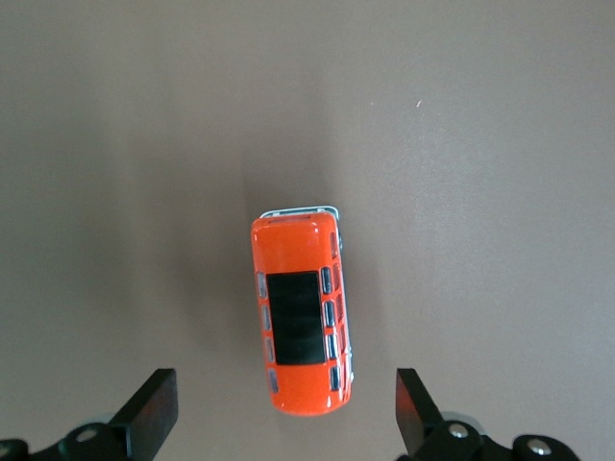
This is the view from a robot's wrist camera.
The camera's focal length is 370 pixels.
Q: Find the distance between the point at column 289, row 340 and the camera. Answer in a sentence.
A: That's 19.2 cm.
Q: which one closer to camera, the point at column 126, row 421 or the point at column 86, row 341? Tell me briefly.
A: The point at column 126, row 421, I think.
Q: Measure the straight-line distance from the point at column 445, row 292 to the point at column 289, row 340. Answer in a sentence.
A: It's about 10.3 cm.
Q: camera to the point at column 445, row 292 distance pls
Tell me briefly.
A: About 22.9 cm.
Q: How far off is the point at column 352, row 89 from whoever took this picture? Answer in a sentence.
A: That's 22.2 cm.
